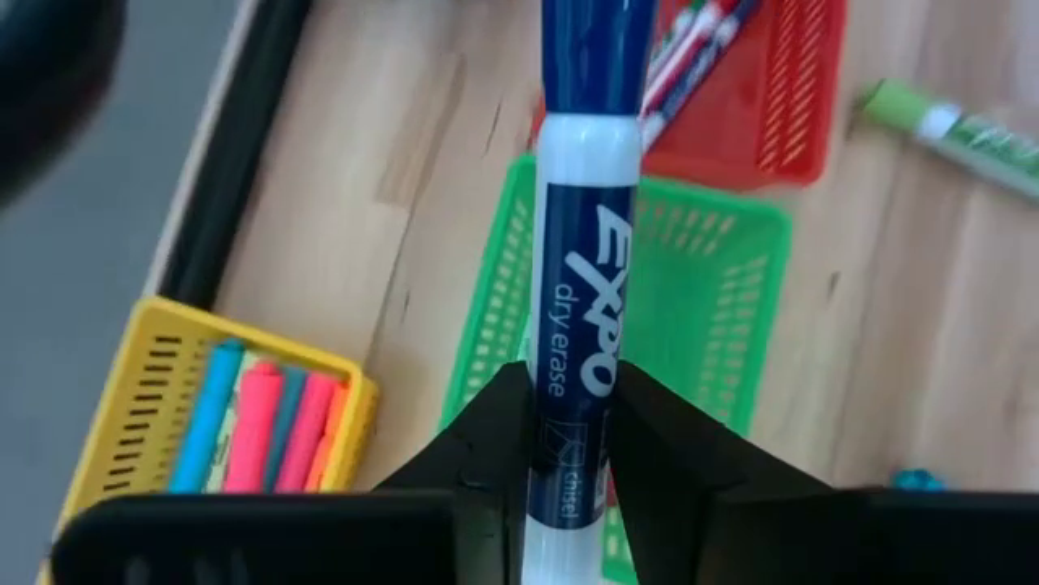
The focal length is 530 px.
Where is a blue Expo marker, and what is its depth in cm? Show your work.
Position in the image: (580, 244)
Edge pixels: (530, 290), (625, 294)
Apparent span = sqrt((625 - 530)**2 + (294 - 290)**2) = 95 px
Physical span ~ 1.5 cm
Depth = focal length * physical span / apparent span = 530 * 1.5 / 95 = 8.4 cm
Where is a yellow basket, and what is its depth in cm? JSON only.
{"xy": [155, 405], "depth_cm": 25.8}
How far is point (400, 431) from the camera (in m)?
0.272
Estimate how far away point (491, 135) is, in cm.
28.2
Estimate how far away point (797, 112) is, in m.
0.223
